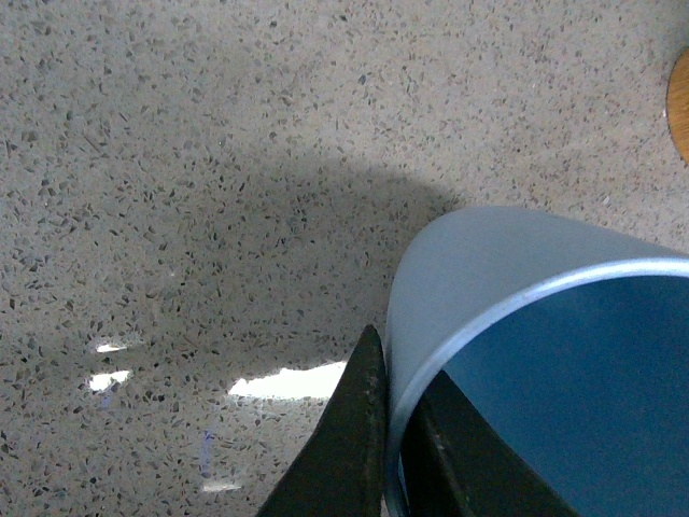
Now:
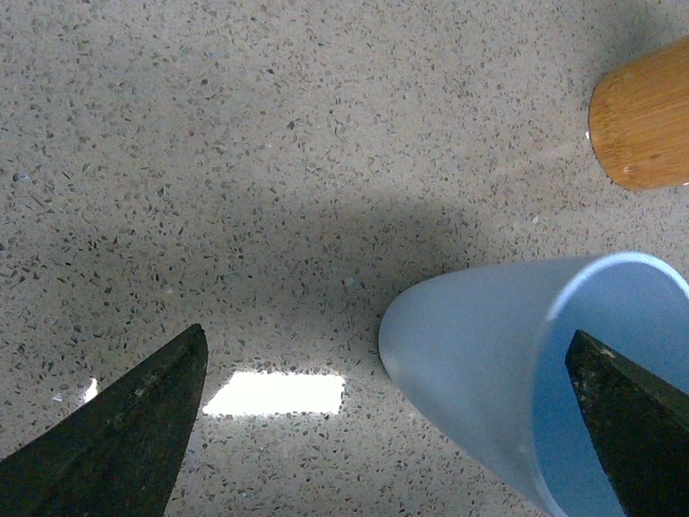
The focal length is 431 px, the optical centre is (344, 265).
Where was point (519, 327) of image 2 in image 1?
moved
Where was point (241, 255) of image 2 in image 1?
[304, 218]
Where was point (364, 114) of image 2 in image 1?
[438, 73]
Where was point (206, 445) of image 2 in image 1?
[258, 421]
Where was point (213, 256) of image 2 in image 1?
[275, 217]
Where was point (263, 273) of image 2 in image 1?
[326, 238]
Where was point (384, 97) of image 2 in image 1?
[460, 56]
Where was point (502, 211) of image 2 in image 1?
[573, 189]
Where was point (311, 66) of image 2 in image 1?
[386, 15]
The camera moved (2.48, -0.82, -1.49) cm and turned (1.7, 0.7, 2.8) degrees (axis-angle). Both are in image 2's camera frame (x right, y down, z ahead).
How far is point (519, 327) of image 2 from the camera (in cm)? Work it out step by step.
Same point in image 1: it moved, so can't triangulate
Estimated depth ~ 10.1 cm
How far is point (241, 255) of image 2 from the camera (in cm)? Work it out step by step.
Same point in image 1: (304, 218)
Lens distortion: small
Without the rotation = (304, 218) rotated by (-1.7, -0.7, -2.8) degrees = (297, 233)
Parallax in x = 297 - 241 = 56 px
Pixels from centre = 297 - 344 = -47 px
Depth = (focal length * move right - pixels from centre * move ahead) / parallax = (431 * 2.48 - (-47) * (-1.49)) / 56 = (1068.88 - 70.03) / 56 = 998.85 / 56 = 17.8 cm
